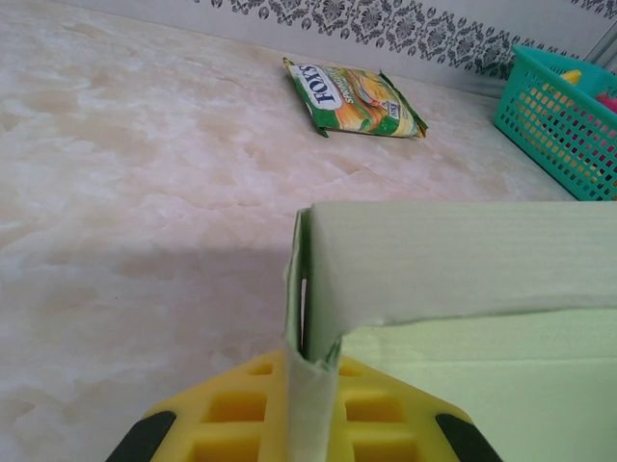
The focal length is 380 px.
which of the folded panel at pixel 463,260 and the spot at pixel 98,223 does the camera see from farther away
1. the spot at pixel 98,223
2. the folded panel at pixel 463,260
1

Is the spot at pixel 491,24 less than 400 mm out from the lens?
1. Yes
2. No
2

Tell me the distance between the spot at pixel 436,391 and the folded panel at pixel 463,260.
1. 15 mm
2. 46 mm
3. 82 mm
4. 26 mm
3

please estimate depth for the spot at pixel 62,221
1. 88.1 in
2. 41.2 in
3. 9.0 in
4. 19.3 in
3

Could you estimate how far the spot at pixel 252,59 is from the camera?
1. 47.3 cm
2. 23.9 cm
1

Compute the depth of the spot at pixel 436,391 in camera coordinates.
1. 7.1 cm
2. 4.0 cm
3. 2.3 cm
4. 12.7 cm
4

